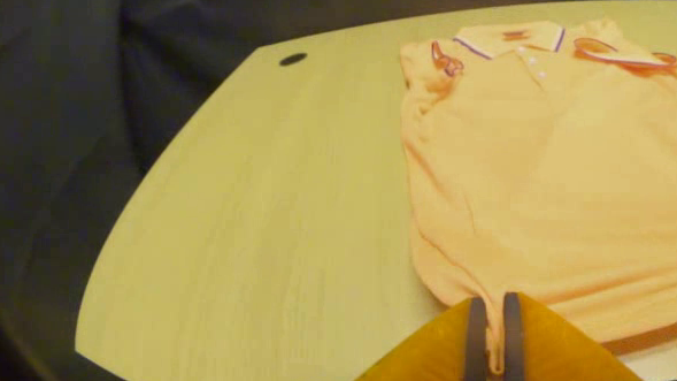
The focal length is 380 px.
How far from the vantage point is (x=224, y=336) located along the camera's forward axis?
26.0 cm

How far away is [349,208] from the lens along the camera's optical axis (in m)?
0.32

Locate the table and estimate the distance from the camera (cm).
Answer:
(272,220), 34.2 cm

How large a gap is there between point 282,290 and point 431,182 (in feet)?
0.53

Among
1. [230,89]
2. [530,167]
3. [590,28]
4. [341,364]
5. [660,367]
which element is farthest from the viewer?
[230,89]

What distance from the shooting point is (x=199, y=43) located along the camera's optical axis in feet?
2.88

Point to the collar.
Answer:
(510,38)

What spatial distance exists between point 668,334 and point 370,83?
1.578ft

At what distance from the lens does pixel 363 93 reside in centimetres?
48.2

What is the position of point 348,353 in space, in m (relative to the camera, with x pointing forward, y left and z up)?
(0.221, 0.004, -0.119)

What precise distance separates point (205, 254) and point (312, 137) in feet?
0.65

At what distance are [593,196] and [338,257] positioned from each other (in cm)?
20.4

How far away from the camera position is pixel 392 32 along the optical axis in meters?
0.67

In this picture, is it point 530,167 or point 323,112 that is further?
point 323,112

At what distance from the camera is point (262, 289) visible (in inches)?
11.19

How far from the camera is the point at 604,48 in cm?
35.6

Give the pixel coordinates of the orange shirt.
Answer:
(560, 175)

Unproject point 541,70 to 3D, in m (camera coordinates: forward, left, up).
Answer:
(0.382, -0.247, 0.170)

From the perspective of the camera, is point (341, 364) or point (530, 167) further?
point (530, 167)

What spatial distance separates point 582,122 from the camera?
11.39 inches
